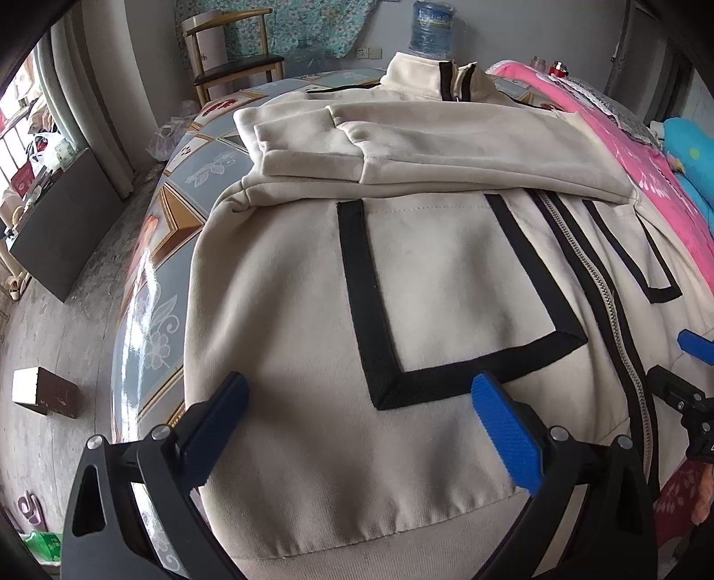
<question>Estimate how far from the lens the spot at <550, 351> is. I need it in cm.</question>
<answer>10.9 centimeters</answer>
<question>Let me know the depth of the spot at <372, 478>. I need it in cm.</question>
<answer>9.0 centimeters</answer>
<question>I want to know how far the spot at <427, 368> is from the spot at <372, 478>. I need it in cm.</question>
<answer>5.1 centimeters</answer>
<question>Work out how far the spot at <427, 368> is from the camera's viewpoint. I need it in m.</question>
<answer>0.112 meters</answer>
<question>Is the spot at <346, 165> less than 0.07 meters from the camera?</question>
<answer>No</answer>
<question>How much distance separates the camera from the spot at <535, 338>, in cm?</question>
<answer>11.5 centimeters</answer>
